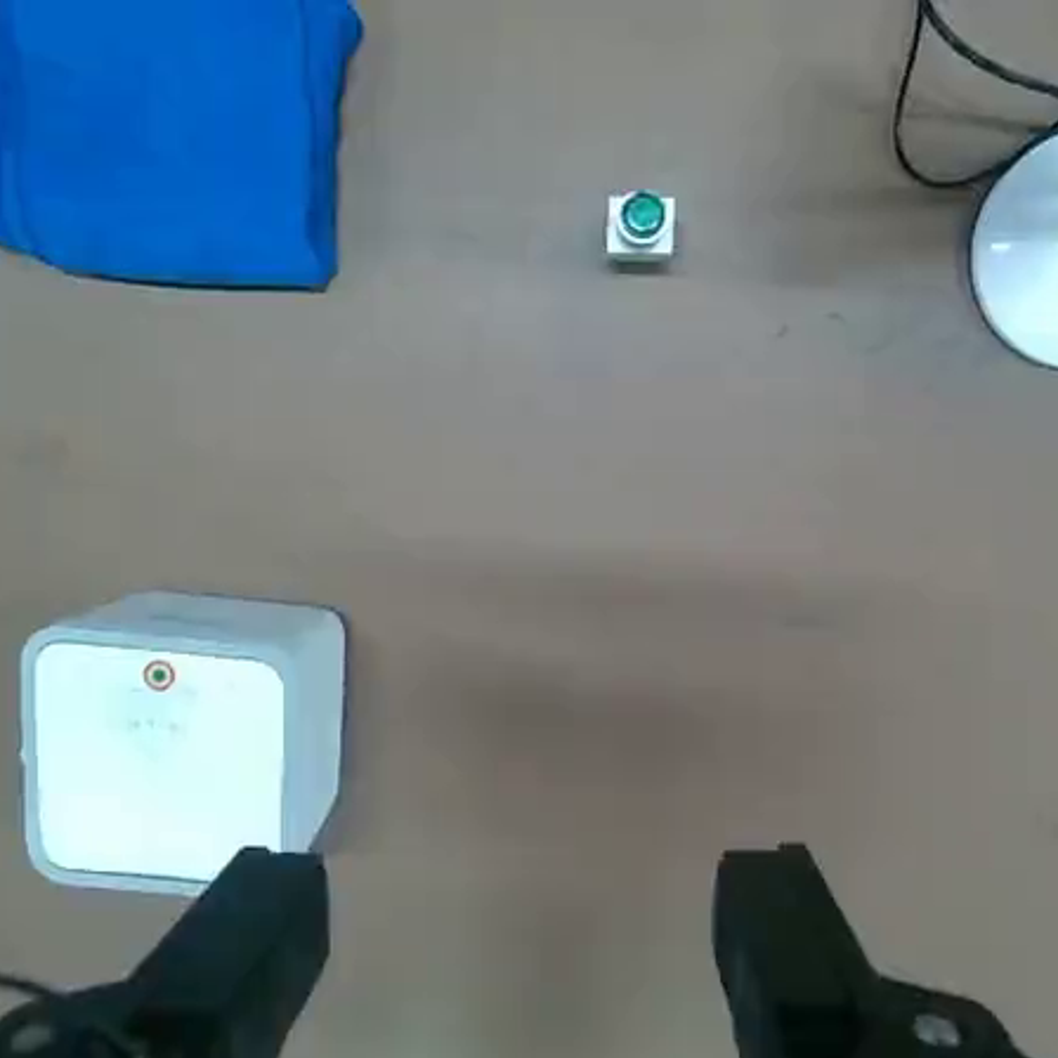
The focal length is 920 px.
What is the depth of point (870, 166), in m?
0.540
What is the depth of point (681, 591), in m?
0.592
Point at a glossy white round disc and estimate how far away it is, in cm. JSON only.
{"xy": [1052, 251], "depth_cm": 53.6}
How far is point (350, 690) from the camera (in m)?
0.605
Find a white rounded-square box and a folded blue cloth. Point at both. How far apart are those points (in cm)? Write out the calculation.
White rounded-square box: at (175, 738), depth: about 48.9 cm
Folded blue cloth: at (161, 131), depth: about 51.1 cm
Gap in the image plane: about 33.9 cm
Depth gap = 51.1 - 48.9 = 2.2 cm
Straight-line distance = sqrt(gap in the image plane^2 + depth gap^2) = sqrt(33.9^2 + 2.2^2) = 34.0 cm
